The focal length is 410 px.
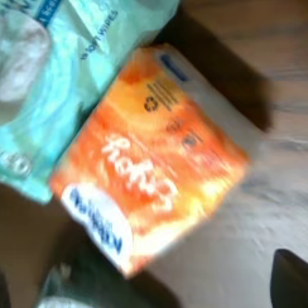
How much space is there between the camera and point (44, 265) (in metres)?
0.223

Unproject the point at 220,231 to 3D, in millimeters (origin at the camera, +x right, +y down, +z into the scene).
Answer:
(27, 32, 170)

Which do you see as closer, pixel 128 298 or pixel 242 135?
pixel 242 135

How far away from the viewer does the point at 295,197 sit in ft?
0.499

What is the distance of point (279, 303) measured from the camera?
0.095 m

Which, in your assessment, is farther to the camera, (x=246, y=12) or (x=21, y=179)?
(x=21, y=179)

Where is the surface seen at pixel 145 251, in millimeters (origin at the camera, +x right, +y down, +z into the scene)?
(-3, 35, 147)

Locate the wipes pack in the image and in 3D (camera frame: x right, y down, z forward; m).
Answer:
(44, 58), at (-0.038, -0.033, 0.139)

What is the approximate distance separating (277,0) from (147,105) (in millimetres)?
54

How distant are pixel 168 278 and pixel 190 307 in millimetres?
17

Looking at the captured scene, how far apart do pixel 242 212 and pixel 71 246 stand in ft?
0.306

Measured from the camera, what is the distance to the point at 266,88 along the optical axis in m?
0.144

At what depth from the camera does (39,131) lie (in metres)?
0.156

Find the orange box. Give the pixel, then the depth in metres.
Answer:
(152,159), 0.135 metres

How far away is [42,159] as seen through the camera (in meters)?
0.164

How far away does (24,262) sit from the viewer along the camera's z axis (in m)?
0.230

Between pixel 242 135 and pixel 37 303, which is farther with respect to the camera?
pixel 37 303

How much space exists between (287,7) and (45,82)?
85 mm

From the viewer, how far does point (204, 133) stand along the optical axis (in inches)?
5.01
